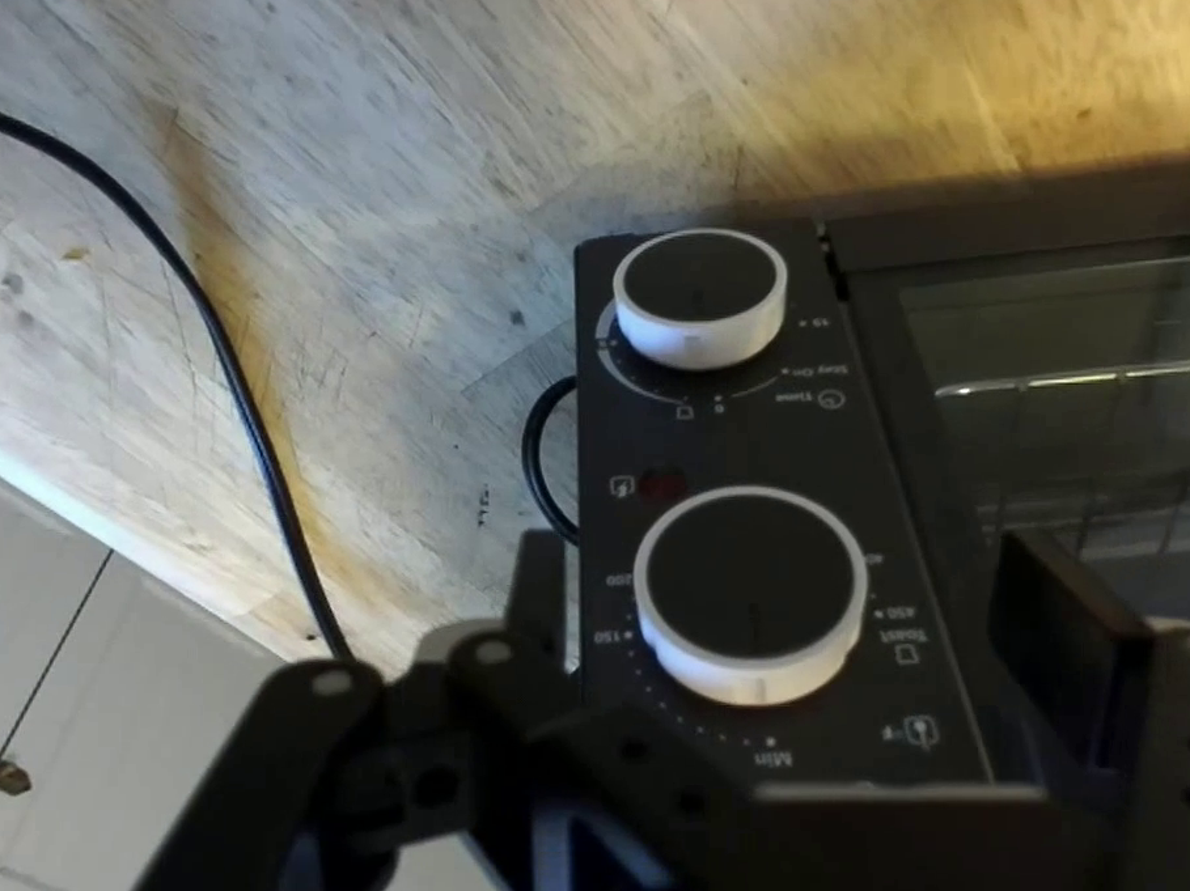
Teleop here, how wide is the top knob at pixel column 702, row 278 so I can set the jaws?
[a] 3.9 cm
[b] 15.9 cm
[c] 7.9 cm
a
